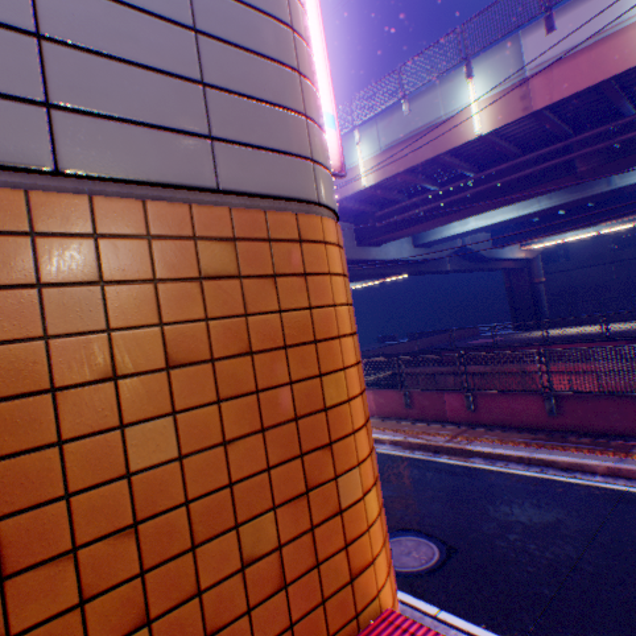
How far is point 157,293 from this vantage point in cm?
181

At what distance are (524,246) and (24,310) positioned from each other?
4207cm

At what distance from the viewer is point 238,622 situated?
74.6 inches

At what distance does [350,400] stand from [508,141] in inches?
667

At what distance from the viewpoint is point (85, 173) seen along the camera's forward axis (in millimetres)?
1652

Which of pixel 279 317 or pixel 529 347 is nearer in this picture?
pixel 279 317

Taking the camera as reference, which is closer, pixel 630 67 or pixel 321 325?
pixel 321 325

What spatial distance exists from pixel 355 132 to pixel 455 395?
11.7 metres

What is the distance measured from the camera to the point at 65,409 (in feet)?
4.95

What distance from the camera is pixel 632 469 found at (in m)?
8.95

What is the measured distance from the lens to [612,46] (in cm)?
1201

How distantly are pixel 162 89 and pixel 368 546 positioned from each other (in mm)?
2720

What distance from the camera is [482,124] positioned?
14.6 meters

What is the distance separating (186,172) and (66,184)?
1.77ft

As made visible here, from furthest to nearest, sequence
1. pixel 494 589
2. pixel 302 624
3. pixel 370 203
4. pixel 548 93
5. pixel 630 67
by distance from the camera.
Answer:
pixel 370 203 → pixel 548 93 → pixel 630 67 → pixel 494 589 → pixel 302 624

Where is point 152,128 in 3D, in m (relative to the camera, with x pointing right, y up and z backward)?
(-0.76, 0.86, -1.88)

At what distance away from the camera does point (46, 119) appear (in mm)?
1576

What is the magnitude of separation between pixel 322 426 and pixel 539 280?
150 ft

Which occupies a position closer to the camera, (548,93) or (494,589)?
(494,589)

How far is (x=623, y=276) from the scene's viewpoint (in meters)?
47.1

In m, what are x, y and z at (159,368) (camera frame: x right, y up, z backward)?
(-0.69, -0.22, -1.77)

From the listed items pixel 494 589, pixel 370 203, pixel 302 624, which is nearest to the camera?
pixel 302 624

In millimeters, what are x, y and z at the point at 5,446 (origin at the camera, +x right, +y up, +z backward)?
(-1068, -439, -1374)
